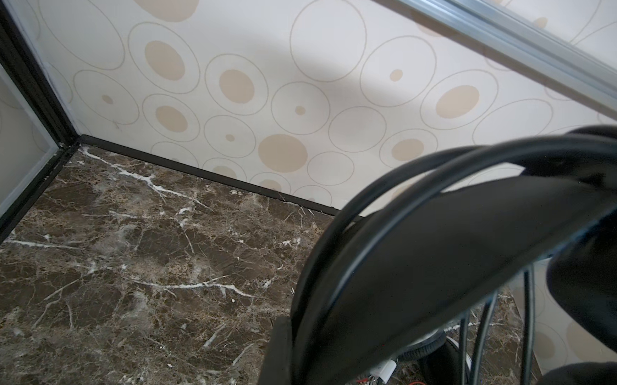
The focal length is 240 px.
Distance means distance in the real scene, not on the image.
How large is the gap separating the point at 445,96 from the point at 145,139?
22.28 inches

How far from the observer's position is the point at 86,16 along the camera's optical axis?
0.31 m

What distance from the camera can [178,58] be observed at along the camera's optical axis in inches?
14.04

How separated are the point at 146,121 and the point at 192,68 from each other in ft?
0.55

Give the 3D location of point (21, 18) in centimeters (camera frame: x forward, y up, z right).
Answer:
(31.8, 23.1, -40.7)

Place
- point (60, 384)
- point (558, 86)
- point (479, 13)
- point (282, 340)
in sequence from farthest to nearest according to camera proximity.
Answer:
point (558, 86)
point (60, 384)
point (479, 13)
point (282, 340)

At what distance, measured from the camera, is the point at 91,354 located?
31.8 centimetres

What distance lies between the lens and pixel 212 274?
42.7 cm

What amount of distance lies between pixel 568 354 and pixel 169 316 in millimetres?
905

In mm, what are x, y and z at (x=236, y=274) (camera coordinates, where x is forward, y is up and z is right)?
(443, -145, -137)

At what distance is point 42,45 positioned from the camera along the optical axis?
34.7 cm

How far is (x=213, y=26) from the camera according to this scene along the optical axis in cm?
31.9

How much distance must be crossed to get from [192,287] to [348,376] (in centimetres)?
42.3

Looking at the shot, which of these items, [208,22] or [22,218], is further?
[22,218]

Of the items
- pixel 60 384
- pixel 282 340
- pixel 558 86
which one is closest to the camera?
pixel 282 340

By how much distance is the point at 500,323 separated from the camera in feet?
2.03

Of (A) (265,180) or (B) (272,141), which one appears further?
(A) (265,180)

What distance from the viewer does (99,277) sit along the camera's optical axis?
363mm

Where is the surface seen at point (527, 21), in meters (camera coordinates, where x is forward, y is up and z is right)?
(0.283, 0.180, 0.246)

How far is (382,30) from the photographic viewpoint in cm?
31.6

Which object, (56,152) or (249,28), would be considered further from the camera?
(56,152)

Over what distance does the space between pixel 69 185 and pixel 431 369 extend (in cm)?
74.6

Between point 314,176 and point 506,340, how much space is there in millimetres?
594
